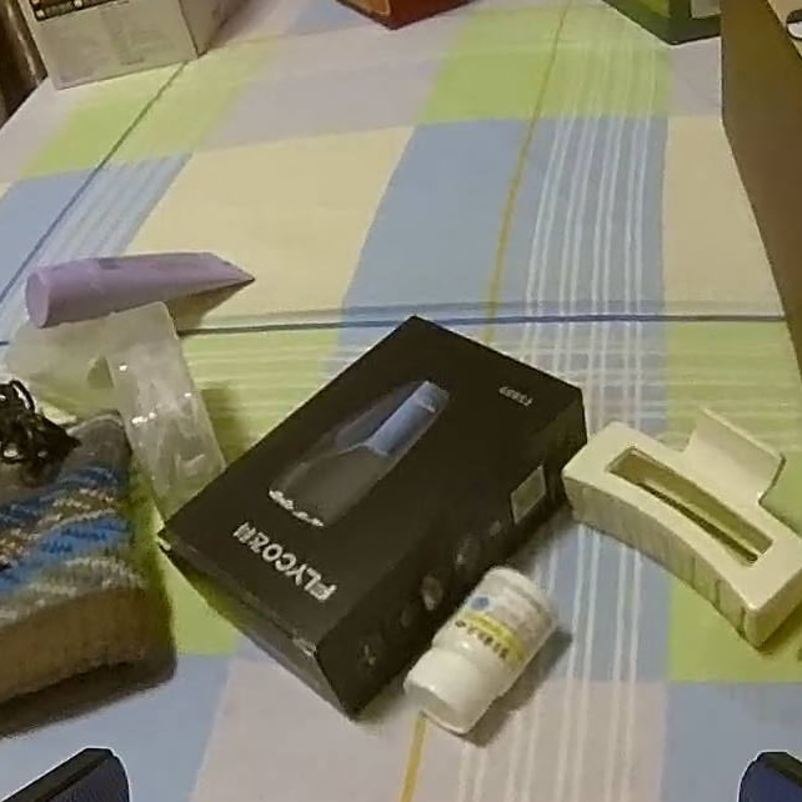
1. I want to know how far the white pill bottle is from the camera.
Roughly 26.9 centimetres.
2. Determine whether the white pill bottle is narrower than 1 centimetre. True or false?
False
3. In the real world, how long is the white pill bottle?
Around 5.0 centimetres, longest side.
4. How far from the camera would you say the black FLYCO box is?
It's roughly 29.0 centimetres from the lens.
